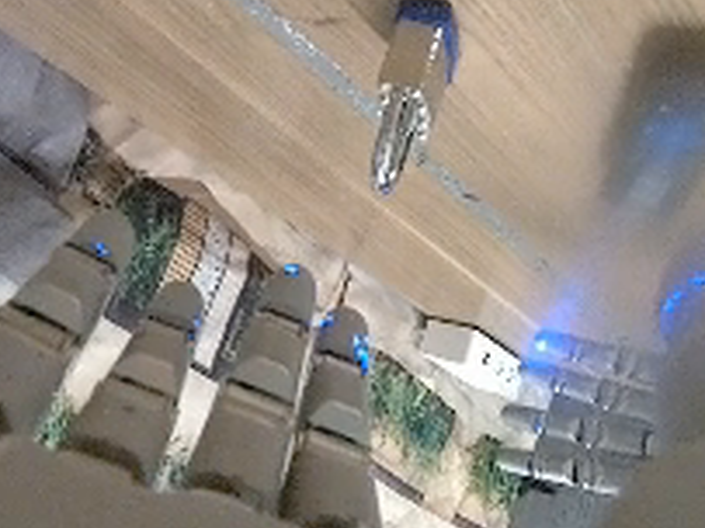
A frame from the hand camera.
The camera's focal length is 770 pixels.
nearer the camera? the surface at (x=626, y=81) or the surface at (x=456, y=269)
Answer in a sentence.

Between the surface at (x=626, y=81) and the surface at (x=456, y=269), the lens is nearest to the surface at (x=626, y=81).

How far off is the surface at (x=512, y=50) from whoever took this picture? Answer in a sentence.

The camera sees the surface at (x=512, y=50) at a depth of 36.5 centimetres.

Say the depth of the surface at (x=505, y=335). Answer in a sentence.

The range from the camera to the surface at (x=505, y=335) is 92.4 centimetres.

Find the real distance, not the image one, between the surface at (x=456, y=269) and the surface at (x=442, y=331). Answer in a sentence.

In the real scene, the surface at (x=456, y=269) and the surface at (x=442, y=331) are separated by 24.7 centimetres, point to point.

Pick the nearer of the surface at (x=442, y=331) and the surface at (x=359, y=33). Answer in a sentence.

Between the surface at (x=442, y=331) and the surface at (x=359, y=33), the one that comes first in depth is the surface at (x=359, y=33).

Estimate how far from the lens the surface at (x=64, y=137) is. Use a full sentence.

The distance between the camera and the surface at (x=64, y=137) comes out to 60.4 centimetres.

